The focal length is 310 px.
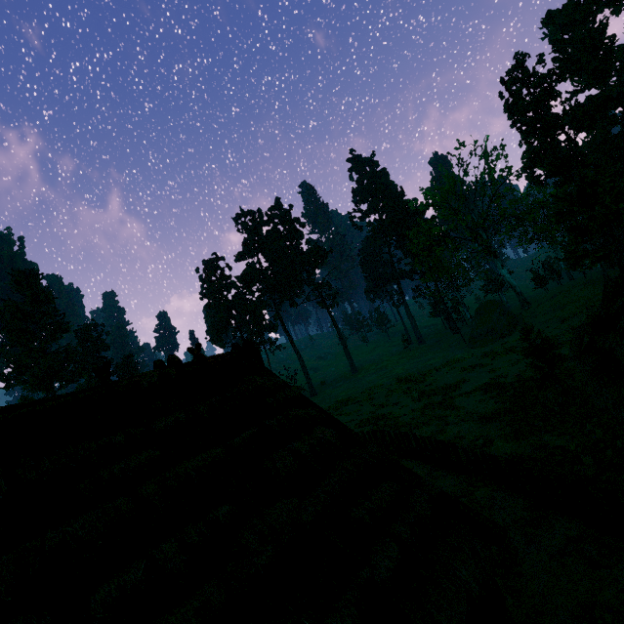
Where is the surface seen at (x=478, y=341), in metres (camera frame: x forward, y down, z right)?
(38.99, 3.70, 20.98)

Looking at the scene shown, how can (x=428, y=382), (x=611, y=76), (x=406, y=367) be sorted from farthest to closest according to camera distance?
1. (x=611, y=76)
2. (x=406, y=367)
3. (x=428, y=382)

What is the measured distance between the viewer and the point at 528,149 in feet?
108

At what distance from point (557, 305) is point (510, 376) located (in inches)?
757

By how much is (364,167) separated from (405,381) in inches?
2113

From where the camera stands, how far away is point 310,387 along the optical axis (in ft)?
173

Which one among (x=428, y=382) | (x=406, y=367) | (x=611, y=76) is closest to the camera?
(x=428, y=382)

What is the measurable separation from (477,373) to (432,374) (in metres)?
6.09

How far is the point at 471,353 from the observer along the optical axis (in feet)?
120

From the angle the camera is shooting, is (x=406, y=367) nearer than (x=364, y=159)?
Yes

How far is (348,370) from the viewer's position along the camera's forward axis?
62.1m

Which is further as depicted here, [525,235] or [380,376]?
[525,235]

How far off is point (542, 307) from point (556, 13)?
5035 centimetres

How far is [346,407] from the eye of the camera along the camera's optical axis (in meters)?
32.4

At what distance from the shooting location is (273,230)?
61959 millimetres

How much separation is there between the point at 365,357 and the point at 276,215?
3573cm

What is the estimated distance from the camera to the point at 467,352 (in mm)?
38395

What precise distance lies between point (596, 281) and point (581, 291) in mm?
1901

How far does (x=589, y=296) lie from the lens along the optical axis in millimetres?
31273

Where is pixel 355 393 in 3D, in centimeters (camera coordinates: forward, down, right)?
(3872, 1009, 557)

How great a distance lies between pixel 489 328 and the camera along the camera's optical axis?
38.6 meters

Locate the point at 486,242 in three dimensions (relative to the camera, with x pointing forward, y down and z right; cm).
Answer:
(3949, -872, 2222)

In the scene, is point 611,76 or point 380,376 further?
point 611,76
